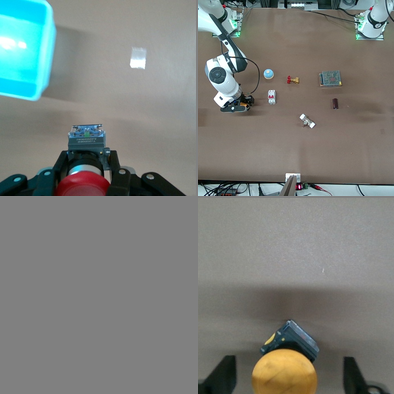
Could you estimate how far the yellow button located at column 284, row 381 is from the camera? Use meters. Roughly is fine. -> 0.13 m
